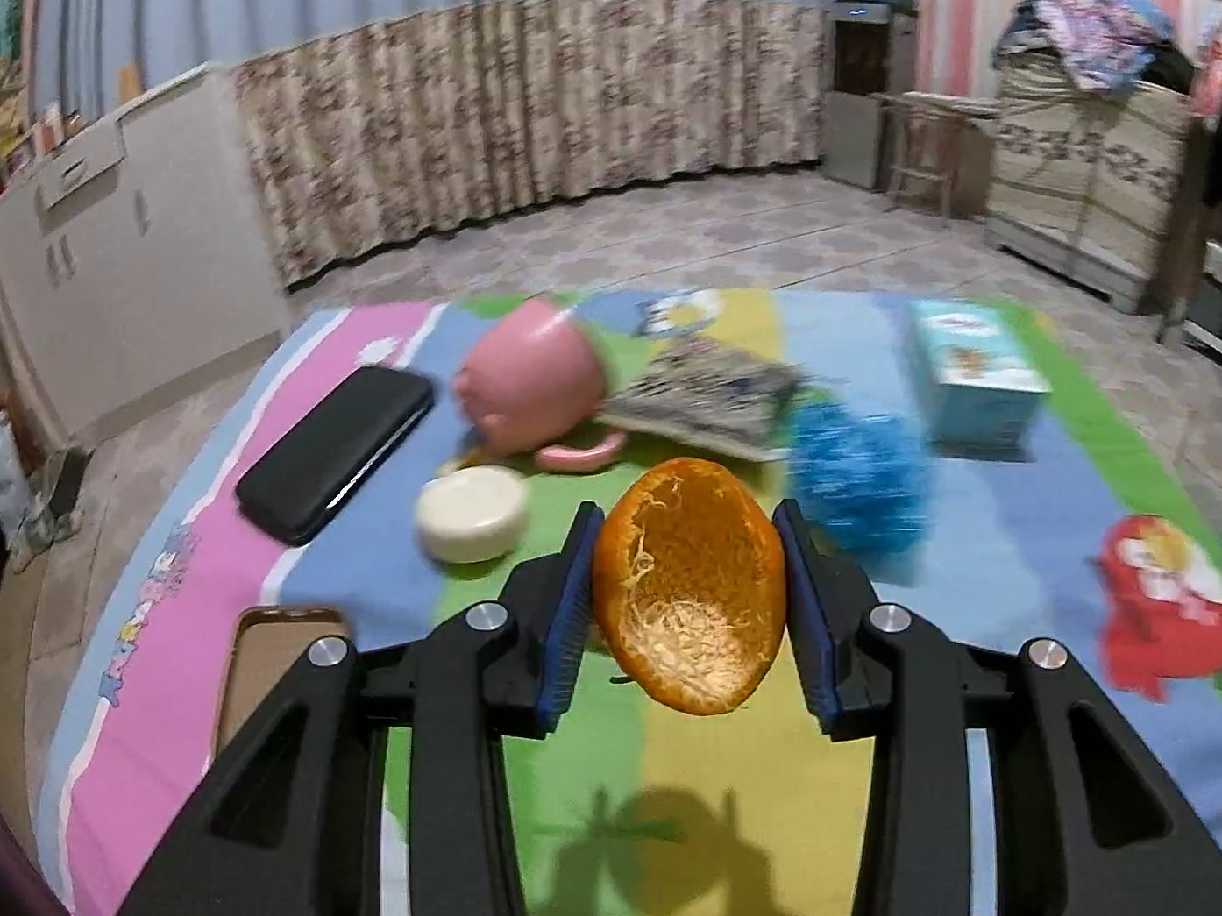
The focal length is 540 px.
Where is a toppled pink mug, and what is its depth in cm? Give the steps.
Position in the image: (534, 396)
Opposite edges: (502, 318), (570, 473)
Span in pixels = √((570 − 502)² + (473 − 318)²) = 169 px
Actual span ≈ 9.4 cm
Distance from the camera = focal length × actual span ÷ span in pixels = 540 × 9.4 ÷ 169 = 30.0 cm
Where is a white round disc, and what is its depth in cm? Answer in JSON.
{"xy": [471, 514], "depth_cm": 23.6}
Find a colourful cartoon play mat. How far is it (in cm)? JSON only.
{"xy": [714, 814], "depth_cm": 14.7}
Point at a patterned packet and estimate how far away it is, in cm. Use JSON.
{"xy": [706, 396], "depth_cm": 30.8}
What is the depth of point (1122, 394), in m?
1.13
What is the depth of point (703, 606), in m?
0.09
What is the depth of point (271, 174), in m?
1.47
